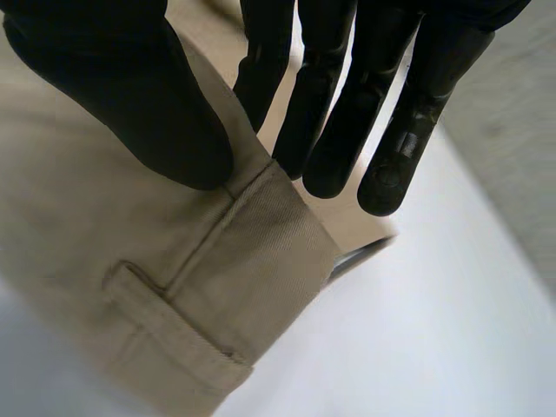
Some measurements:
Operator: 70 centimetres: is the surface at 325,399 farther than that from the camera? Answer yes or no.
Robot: No
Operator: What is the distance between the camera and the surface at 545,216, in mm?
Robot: About 577 millimetres
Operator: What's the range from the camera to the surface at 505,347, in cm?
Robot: About 49.7 centimetres
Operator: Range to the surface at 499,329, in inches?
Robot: About 20.0 inches
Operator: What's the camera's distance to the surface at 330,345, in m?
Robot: About 0.379 metres
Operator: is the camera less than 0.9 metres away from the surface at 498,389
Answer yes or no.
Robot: Yes
